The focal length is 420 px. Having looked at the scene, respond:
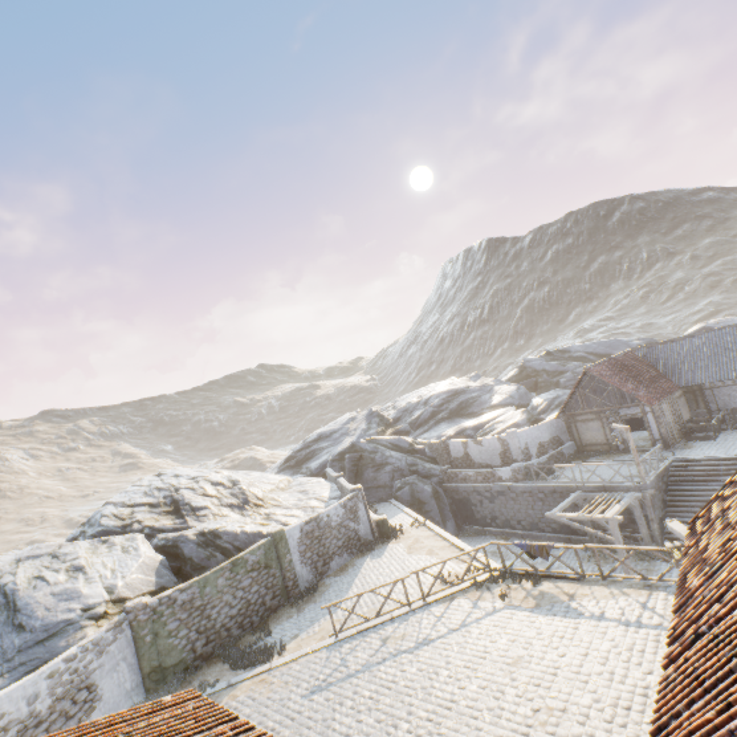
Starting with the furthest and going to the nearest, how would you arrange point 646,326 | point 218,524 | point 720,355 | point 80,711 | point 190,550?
point 646,326, point 720,355, point 218,524, point 190,550, point 80,711

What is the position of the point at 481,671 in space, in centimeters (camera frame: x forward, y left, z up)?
(1188, -310, -839)

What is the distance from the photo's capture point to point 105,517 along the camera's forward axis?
922 inches

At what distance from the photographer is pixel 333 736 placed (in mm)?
10922

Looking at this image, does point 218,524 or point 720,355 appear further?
point 720,355

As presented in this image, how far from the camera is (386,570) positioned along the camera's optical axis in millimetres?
19976

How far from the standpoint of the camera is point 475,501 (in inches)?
1199

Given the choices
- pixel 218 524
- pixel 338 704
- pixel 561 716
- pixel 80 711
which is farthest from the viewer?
pixel 218 524

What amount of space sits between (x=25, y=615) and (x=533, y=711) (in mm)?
16477

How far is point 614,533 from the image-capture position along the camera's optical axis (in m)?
20.0

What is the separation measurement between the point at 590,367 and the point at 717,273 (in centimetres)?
7337

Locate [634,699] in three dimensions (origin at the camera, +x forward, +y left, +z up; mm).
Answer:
(9794, -5940, -7456)

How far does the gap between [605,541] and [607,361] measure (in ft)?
40.7

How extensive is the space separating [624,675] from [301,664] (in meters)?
9.67

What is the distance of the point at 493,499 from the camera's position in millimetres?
29244

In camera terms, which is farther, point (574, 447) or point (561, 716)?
point (574, 447)

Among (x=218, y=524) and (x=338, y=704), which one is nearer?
(x=338, y=704)

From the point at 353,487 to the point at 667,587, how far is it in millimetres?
14985

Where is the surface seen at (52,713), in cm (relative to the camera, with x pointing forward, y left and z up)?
(1223, 934, -1022)

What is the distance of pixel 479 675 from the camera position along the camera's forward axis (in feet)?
38.6

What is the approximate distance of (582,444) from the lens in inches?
1190

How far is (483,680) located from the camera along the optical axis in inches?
454

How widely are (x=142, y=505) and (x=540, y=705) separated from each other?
920 inches
